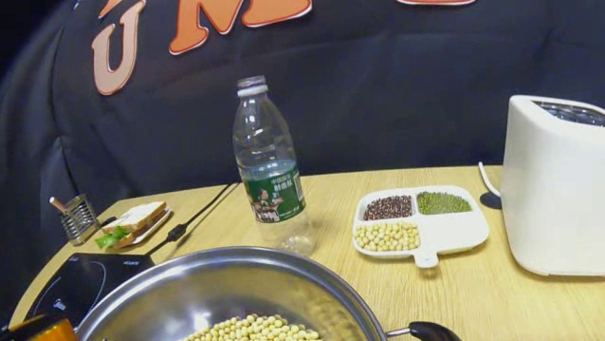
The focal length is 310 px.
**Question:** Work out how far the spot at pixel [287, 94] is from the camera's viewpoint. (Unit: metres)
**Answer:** approx. 0.592 metres

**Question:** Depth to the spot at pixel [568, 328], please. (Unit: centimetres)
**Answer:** approx. 13.0 centimetres

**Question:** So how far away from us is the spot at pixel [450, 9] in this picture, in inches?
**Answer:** approx. 17.1 inches

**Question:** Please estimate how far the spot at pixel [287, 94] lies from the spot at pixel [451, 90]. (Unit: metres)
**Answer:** approx. 0.309 metres

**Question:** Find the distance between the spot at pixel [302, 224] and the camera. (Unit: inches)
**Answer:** approx. 12.9 inches

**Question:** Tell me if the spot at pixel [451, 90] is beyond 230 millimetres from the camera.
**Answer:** yes

